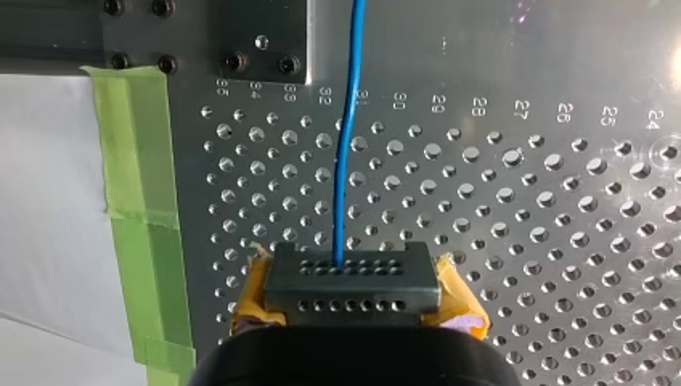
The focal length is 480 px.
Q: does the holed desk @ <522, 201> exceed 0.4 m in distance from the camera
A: No
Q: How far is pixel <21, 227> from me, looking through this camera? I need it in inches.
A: 13.7 in
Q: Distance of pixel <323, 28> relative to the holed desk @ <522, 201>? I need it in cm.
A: 13.7 cm
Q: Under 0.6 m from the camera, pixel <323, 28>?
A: Yes
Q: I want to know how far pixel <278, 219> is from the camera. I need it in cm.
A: 29.4 cm
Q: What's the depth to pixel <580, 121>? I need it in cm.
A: 23.5 cm
